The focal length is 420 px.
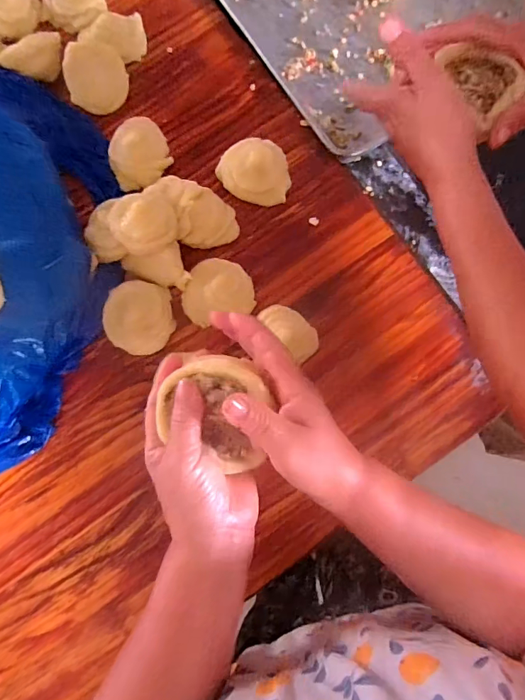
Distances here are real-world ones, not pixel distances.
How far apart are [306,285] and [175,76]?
0.348m

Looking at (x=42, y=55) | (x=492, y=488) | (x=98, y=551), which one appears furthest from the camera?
(x=492, y=488)

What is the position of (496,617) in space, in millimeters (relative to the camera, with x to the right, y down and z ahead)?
(162, 185, 293)

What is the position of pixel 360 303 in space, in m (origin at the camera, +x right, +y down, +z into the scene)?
(0.121, -0.058, 0.524)

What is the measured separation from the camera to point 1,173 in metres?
0.514

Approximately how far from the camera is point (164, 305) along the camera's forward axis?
525mm

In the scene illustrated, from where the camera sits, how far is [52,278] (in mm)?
496

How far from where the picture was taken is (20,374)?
0.479m

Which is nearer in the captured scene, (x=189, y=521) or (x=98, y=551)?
(x=189, y=521)

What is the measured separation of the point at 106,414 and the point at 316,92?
528 millimetres

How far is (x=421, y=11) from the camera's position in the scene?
2.004 ft

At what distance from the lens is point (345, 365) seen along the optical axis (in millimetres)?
514

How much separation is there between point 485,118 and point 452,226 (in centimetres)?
10.1

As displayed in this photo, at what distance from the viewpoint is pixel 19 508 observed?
0.509 meters

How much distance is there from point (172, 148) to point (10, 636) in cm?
62.8

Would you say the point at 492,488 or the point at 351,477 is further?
the point at 492,488

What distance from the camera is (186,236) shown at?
0.528m

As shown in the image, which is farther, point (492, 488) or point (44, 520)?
point (492, 488)

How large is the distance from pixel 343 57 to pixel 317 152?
6.77 inches

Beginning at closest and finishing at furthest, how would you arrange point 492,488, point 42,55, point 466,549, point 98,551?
point 466,549
point 98,551
point 42,55
point 492,488

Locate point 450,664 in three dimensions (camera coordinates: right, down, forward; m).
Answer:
(0.107, 0.179, 0.241)

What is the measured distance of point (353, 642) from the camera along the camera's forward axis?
0.292 m

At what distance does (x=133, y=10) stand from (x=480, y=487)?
1376 millimetres
